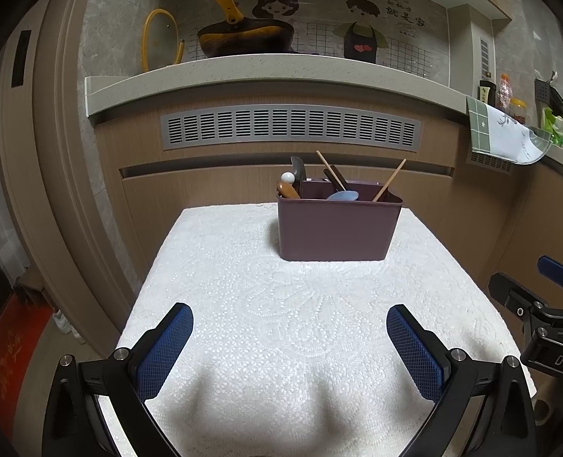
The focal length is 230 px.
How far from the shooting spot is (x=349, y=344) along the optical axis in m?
0.228

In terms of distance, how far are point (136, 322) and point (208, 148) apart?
366mm

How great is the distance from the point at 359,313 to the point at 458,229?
597 mm

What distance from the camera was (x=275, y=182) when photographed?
506 millimetres

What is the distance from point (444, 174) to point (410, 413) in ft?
1.956

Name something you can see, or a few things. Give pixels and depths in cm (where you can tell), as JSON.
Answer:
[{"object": "yellow-rimmed glass lid", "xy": [159, 40]}, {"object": "grey vent grille", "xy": [290, 127], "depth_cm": 44.4}, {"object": "green-and-white cloth", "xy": [501, 133]}]

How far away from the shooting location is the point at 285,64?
0.354 meters

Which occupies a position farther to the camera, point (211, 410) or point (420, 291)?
point (420, 291)

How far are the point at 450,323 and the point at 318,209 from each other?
0.249 metres

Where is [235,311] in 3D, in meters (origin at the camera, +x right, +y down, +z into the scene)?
(-0.058, 0.103, 0.271)

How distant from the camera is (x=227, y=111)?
41.8 cm

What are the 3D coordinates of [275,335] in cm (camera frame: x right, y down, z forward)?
(-0.7, 12.2, 24.1)

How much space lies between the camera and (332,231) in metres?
0.326

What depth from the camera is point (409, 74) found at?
0.354 meters

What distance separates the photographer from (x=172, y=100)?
0.394 metres

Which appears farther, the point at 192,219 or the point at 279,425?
the point at 192,219

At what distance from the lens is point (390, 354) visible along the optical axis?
0.209m

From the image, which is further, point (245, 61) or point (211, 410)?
point (245, 61)
